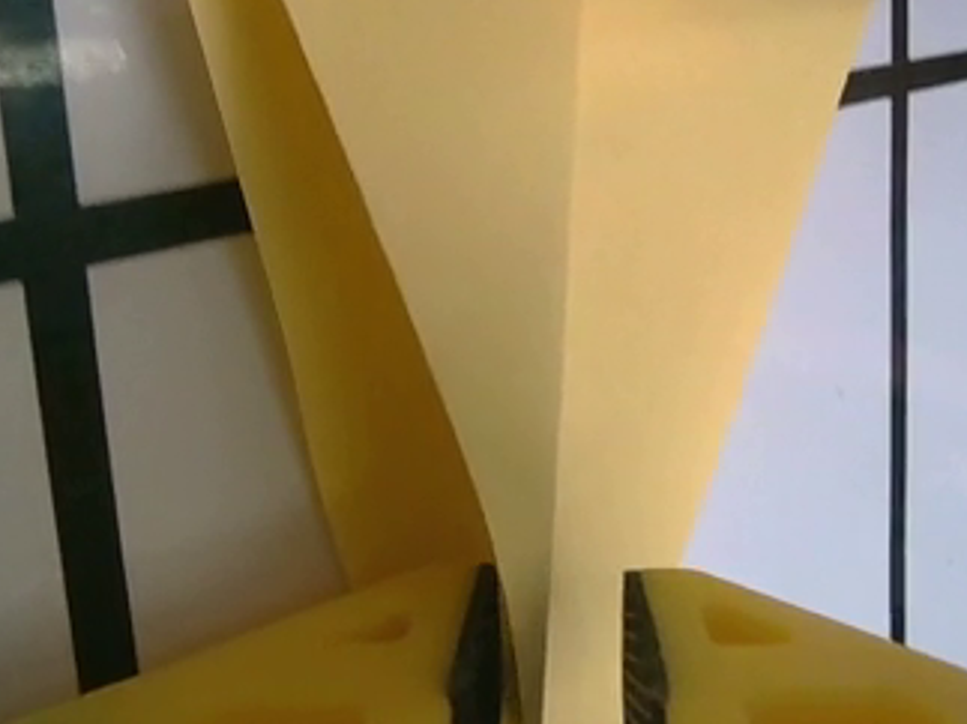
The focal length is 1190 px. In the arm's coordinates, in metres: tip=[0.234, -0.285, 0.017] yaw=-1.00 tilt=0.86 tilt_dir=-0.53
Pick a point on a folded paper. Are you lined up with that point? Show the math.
Folded paper: pixel (582, 213)
Going straight down, the gripper lands at: (538, 609)
Gap right in the picture ≈ 0.008 m
Gap up in the picture ≈ 0.031 m
Picture right, in the arm's axes = (cos(yaw), sin(yaw)) = (cos(-1.00), sin(-1.00)) = (0.540, -0.841)
Picture up, in the arm's axes = (-sin(yaw), cos(yaw)) = (0.841, 0.540)
Move = gap right × picture right + gap up × picture up = 0.008 × (0.540, -0.841) + 0.031 × (0.841, 0.540) = (0.030, 0.010) m
Goal = tip + move = (0.234, -0.285) + (0.030, 0.010) = (0.264, -0.275) m
Distance to move = √(0.030² + 0.010²) = 0.032 m
Lined up (within 0.02 m)? 0.032 ≥ 0.02, so no
